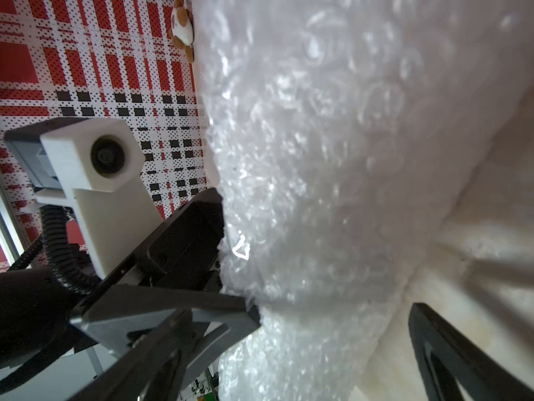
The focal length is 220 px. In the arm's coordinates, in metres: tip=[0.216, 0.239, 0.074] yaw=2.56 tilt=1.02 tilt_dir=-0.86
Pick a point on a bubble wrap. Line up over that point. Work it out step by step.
Bubble wrap: at (360, 98)
Where the gripper would land: (302, 324)
Gap right in the picture ~ 0.029 m
Gap up in the picture ~ 0.080 m
Picture right, in the arm's axes = (cos(yaw), sin(yaw)) = (cos(2.56), sin(2.56)) = (-0.836, 0.549)
Picture up, in the arm's axes = (-sin(yaw), cos(yaw)) = (-0.549, -0.836)
Move = gap right * picture right + gap up * picture up = 0.029 * (-0.836, 0.549) + 0.080 * (-0.549, -0.836) = (-0.068, -0.051) m
Goal = tip + move = (0.216, 0.239) + (-0.068, -0.051) = (0.148, 0.188) m
Distance to move = sqrt((-0.068)**2 + (-0.051)**2) = 0.085 m
Lined up to begin with (within 0.02 m)? 0.085 >= 0.02, so no
